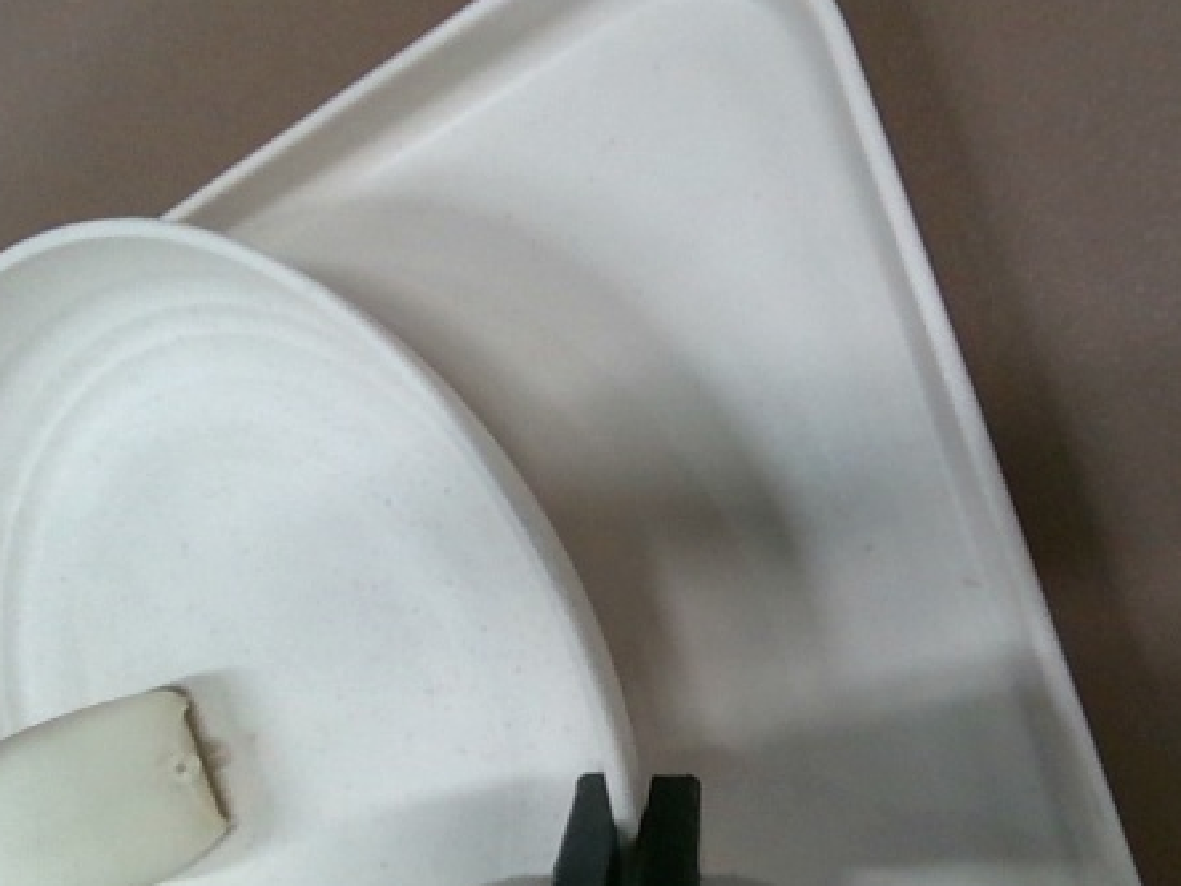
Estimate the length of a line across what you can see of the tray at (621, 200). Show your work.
Physical size ≈ 16.8 cm
Opposite edges: (440, 29), (1137, 879)
Size in the image = √((1137 - 440)² + (879 - 29)²) = 1099 px
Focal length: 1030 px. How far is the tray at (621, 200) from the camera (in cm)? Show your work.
Distance from the camera = focal length × physical size / size in the image = 1030 × 16.8 / 1099 = 15.7 cm
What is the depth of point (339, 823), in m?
0.184
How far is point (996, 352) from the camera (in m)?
0.144
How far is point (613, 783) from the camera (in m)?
0.147
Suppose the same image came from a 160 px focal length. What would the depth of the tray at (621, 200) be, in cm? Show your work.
Distance from the camera = focal length × physical size / size in the image = 160 × 16.8 / 1099 = 2.4 cm
